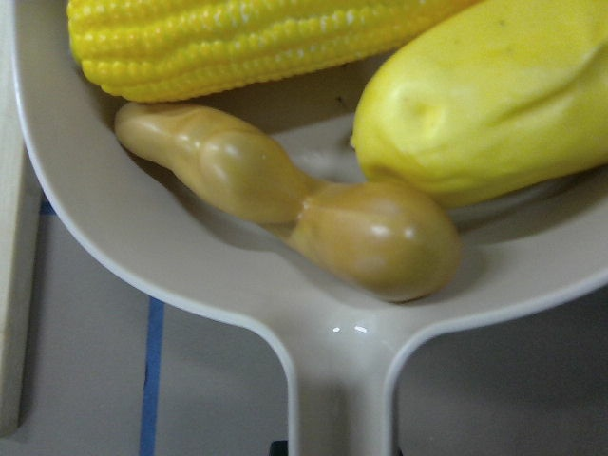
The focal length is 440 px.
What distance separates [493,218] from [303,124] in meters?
0.08

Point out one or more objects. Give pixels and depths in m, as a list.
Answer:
- yellow corn cob (248, 43): 0.144 m
- tan ginger root (313, 210): 0.143 m

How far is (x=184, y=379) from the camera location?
23.7 centimetres

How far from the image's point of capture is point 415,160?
131 millimetres

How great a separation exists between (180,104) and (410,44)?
0.274 ft

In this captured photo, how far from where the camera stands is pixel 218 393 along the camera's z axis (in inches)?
9.20

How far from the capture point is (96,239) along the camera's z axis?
13.7cm

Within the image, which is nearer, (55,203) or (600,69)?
(600,69)

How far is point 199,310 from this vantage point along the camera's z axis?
4.98 inches

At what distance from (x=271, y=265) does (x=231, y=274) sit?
0.01 m

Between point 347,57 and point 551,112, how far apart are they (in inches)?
2.57

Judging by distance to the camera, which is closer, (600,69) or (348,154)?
(600,69)

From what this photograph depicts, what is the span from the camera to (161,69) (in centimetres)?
15.1

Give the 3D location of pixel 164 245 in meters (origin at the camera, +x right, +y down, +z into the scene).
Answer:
(-0.048, 0.005, 0.152)

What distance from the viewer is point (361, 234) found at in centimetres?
12.8

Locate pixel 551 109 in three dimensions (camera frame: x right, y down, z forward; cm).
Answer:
(6.6, -3.2, 11.8)

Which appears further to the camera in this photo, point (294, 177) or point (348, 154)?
point (348, 154)

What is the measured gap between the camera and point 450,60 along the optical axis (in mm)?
126
